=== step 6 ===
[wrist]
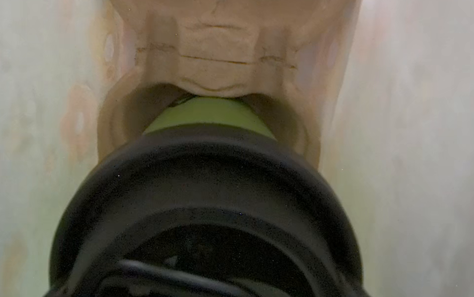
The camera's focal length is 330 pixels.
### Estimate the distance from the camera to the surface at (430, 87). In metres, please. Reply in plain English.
As far as I can tell, the surface at (430, 87) is 0.183 metres from the camera.

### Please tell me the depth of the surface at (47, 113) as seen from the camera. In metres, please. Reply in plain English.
Along the camera's viewing axis, the surface at (47, 113) is 0.182 metres out.

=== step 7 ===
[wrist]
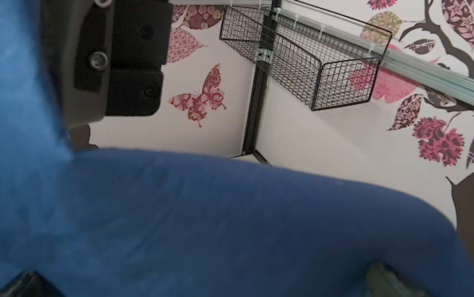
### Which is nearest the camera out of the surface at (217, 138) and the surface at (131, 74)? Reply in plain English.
Of the surface at (217, 138) and the surface at (131, 74), the lower depth value goes to the surface at (131, 74).

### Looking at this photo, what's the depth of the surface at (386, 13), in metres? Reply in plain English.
Measured from the camera, the surface at (386, 13) is 0.643 metres away.

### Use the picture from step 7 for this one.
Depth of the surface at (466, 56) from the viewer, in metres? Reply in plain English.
Along the camera's viewing axis, the surface at (466, 56) is 0.556 metres out.

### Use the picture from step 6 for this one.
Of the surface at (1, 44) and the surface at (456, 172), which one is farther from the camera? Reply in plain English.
Comparing the surface at (1, 44) and the surface at (456, 172), the more distant object is the surface at (456, 172).

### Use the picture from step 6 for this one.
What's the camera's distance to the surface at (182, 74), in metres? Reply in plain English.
The camera is separated from the surface at (182, 74) by 0.146 metres.

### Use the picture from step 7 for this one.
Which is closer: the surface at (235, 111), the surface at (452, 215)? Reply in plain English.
Comparing how far the surface at (235, 111) and the surface at (452, 215) are from the camera, the nearer is the surface at (452, 215).

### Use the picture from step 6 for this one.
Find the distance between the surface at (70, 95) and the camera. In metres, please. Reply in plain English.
From the lens, the surface at (70, 95) is about 0.180 metres away.

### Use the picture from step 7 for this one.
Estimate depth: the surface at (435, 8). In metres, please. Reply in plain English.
Relative to the camera, the surface at (435, 8) sits at a depth of 0.573 metres.

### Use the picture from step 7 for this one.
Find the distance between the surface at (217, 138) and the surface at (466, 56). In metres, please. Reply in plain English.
Measured in 3D, the distance from the surface at (217, 138) to the surface at (466, 56) is 0.657 metres.

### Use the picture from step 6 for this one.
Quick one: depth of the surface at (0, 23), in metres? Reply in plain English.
The picture puts the surface at (0, 23) at a depth of 0.161 metres.

